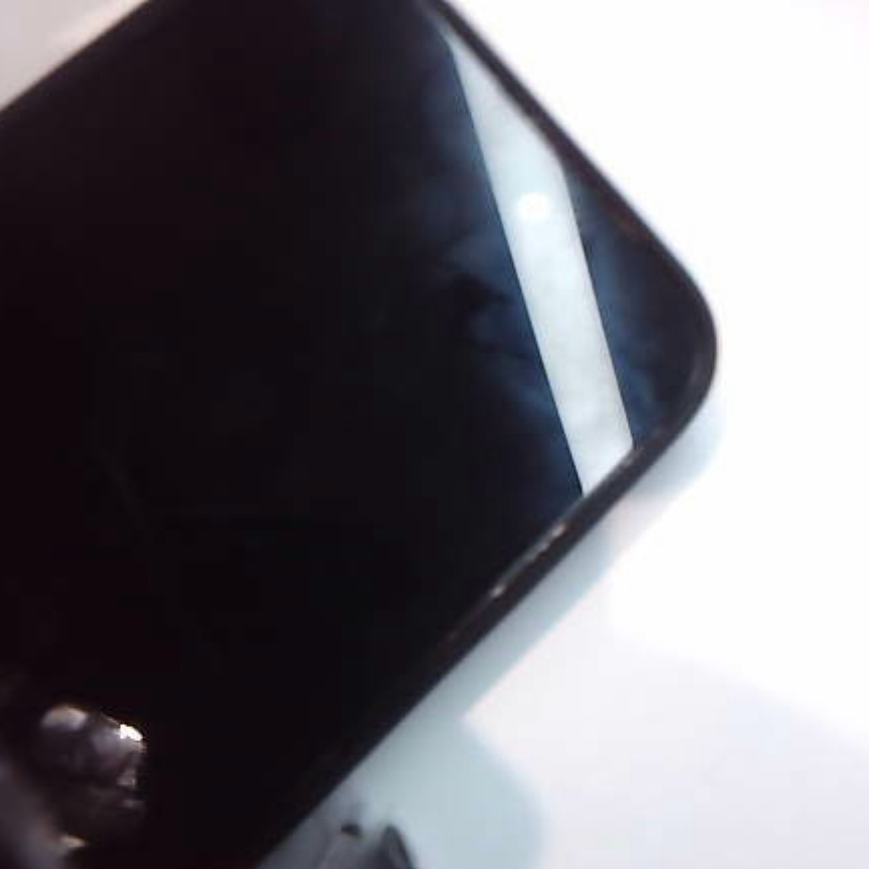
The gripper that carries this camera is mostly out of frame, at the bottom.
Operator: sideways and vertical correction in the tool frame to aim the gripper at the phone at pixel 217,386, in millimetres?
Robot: 24 mm to the left, 28 mm up.
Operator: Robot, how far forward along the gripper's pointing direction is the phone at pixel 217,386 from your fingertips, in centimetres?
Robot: Roughly 5.0 cm.
